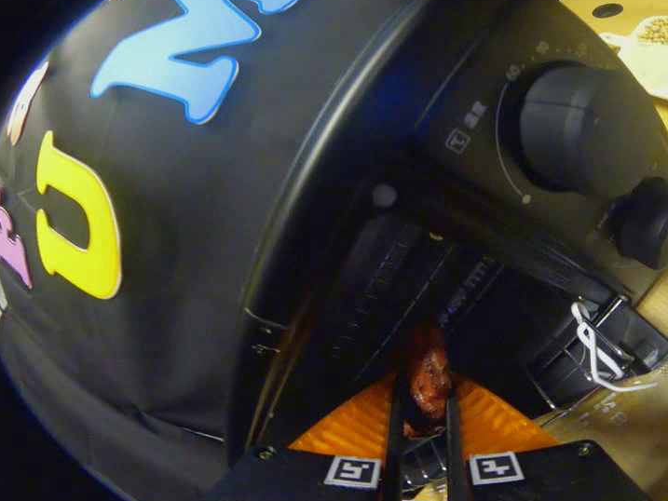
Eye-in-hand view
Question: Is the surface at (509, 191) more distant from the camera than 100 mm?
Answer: No.

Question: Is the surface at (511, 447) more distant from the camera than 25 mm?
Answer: Yes.

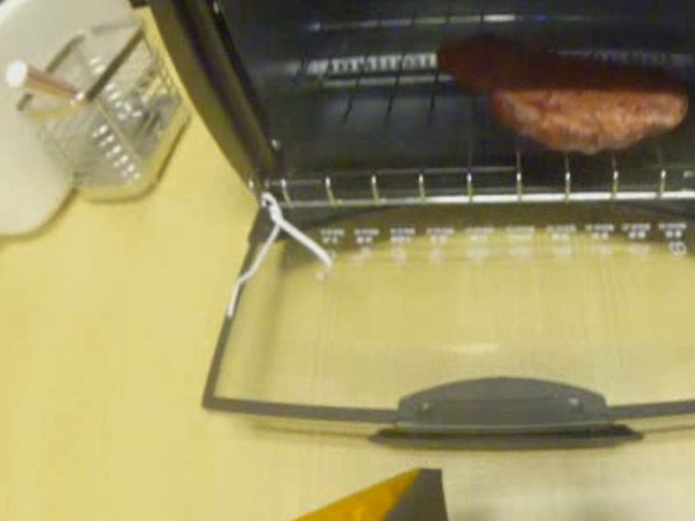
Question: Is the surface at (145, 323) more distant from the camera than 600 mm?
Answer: No.

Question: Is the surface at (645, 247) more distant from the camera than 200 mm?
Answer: Yes.

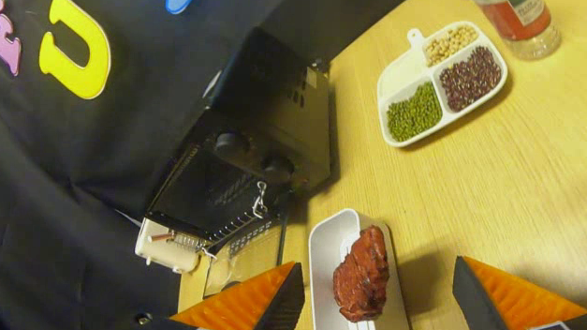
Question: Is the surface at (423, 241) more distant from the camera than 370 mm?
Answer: No.

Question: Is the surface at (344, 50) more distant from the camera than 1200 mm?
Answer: No.

